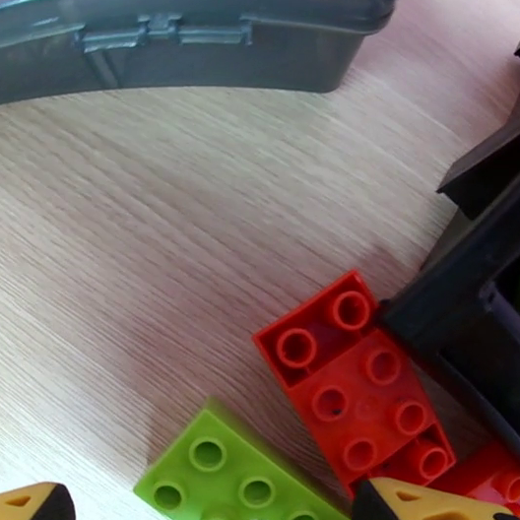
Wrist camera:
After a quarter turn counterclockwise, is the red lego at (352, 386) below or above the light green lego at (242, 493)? above
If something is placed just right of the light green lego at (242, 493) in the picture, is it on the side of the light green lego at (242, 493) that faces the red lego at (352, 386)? yes
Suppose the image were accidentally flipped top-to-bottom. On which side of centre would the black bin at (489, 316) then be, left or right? right
